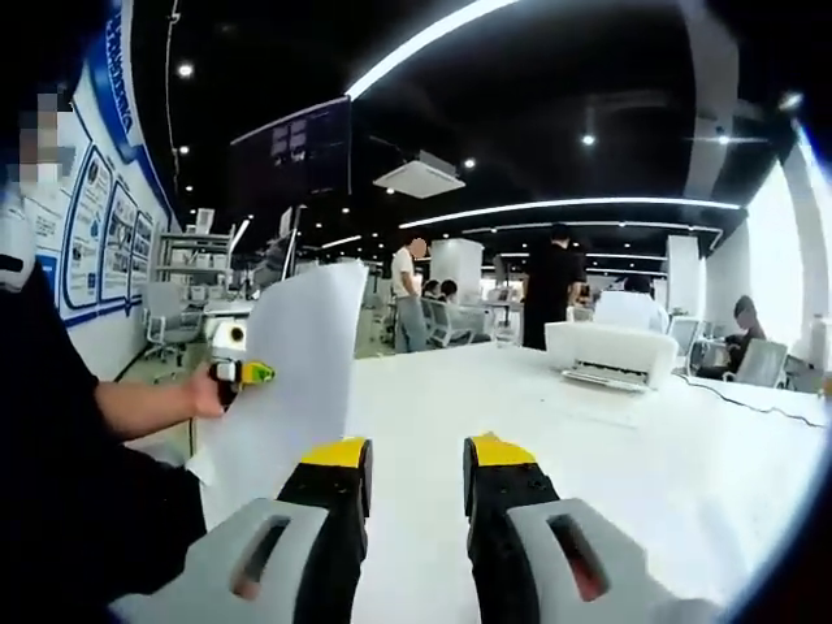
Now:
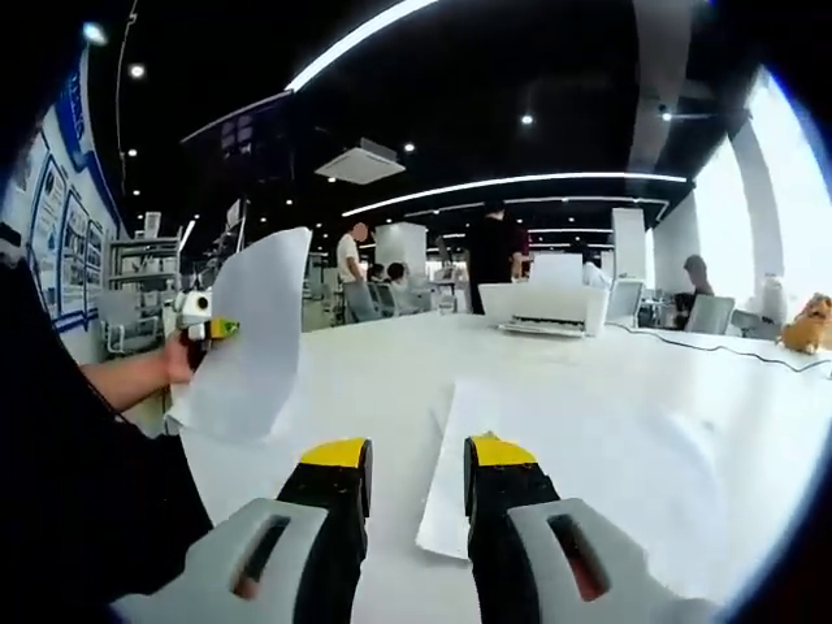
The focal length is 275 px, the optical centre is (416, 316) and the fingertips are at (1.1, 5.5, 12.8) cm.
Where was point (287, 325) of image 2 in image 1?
[331, 373]
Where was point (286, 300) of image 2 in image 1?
[332, 346]
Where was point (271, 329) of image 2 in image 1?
[311, 375]
